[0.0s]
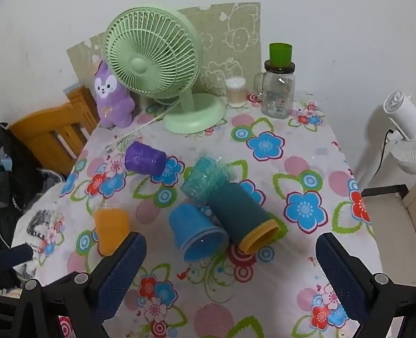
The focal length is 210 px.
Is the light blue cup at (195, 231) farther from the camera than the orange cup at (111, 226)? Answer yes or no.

No

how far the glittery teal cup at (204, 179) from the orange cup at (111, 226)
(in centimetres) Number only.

17.5

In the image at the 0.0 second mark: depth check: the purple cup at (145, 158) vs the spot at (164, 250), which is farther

purple cup at (145, 158)

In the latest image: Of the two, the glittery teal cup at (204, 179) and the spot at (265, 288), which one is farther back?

glittery teal cup at (204, 179)

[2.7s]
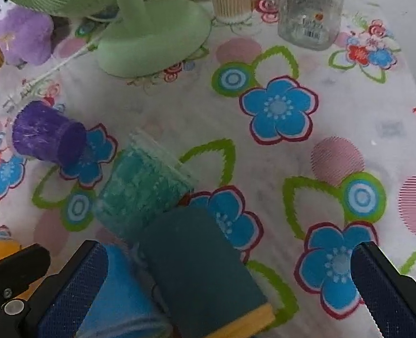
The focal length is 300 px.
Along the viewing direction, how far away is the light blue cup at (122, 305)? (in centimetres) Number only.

18.4

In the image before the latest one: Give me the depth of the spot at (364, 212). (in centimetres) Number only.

29.5

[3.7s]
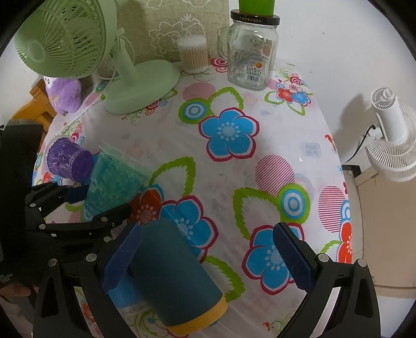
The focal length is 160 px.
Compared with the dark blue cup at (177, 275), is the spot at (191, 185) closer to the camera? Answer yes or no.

No

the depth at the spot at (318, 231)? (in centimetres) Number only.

15.5

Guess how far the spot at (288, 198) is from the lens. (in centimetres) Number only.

17.4

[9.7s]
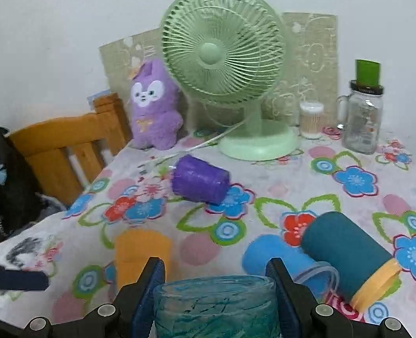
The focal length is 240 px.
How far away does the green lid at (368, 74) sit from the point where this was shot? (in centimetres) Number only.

35.2

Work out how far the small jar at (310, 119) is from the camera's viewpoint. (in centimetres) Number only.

48.0

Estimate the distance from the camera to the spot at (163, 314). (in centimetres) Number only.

7.4

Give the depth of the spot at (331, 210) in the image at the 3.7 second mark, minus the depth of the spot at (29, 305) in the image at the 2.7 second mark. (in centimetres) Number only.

9.2

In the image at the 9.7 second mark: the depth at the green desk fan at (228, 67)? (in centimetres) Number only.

33.6

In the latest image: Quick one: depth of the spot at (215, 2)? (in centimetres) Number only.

28.8

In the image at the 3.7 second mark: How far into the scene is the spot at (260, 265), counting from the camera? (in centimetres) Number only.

15.1

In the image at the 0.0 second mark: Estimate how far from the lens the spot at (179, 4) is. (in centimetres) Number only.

40.4

